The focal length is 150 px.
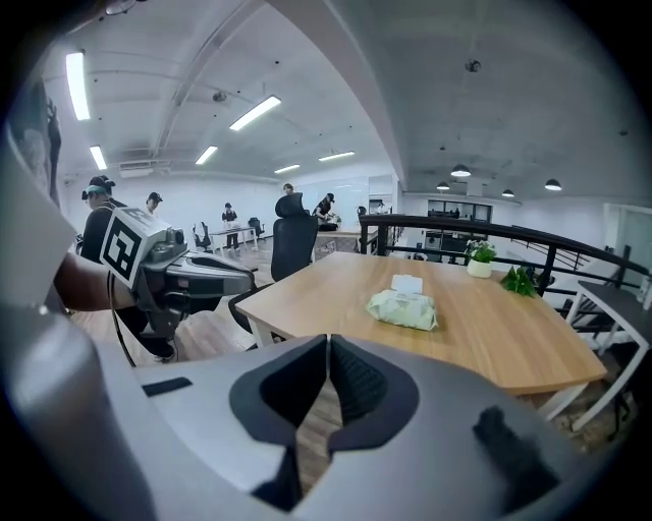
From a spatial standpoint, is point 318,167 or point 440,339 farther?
point 318,167

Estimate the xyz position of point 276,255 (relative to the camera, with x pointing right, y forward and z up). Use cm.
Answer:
(-44.0, 125.4, 3.2)

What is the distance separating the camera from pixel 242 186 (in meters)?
5.236

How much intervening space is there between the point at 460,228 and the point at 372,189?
4.944 metres

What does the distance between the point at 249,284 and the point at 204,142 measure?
5.650 metres

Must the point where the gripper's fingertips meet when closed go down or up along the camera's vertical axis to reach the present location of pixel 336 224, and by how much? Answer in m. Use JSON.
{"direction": "up", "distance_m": 0.614}

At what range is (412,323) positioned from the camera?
343 millimetres

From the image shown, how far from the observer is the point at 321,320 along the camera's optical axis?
41.2cm

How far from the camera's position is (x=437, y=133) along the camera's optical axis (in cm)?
265.5

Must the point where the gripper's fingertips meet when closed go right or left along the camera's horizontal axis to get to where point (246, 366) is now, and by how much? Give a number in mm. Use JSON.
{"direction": "left", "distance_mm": 33}

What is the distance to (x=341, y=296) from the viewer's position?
1.755 ft

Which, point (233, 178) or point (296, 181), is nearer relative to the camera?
point (233, 178)

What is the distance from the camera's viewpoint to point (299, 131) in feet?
11.954

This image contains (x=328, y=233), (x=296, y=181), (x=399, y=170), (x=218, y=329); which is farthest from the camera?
(x=296, y=181)

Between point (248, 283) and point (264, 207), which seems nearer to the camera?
point (248, 283)

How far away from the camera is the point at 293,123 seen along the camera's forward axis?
3220mm

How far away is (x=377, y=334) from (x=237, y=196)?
6534mm

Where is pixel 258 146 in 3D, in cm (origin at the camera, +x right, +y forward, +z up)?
(-233.2, 413.4, 376.3)

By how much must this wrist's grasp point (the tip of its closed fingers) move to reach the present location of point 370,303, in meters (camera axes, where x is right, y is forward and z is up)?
(0.126, 0.319, -0.074)

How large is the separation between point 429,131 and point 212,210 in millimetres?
6861

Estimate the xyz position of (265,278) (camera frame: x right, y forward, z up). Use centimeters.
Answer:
(-122.0, 281.8, -35.9)

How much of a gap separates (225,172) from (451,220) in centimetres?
651.6

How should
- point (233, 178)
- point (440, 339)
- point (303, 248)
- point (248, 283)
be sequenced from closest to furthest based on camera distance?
point (248, 283), point (440, 339), point (303, 248), point (233, 178)

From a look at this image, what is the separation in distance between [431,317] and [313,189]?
6.269 meters

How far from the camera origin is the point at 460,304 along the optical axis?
1.376ft

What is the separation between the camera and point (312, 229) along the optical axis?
1019 millimetres

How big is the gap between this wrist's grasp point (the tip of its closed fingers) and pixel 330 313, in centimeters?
35.1
